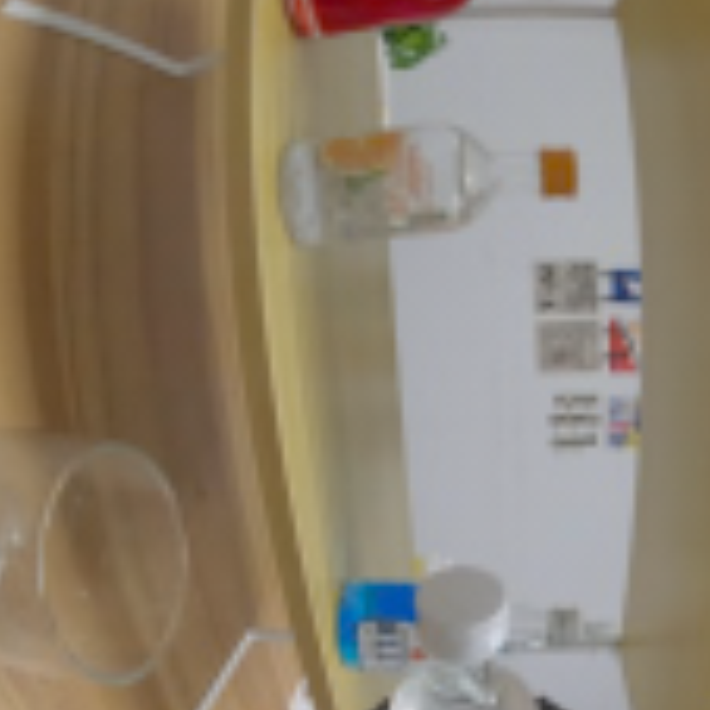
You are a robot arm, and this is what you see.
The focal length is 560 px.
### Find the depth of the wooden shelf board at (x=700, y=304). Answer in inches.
roughly 8.1 inches

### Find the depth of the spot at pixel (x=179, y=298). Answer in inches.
roughly 15.4 inches

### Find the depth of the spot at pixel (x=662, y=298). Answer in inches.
roughly 10.4 inches

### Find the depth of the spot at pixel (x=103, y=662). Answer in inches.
roughly 4.7 inches

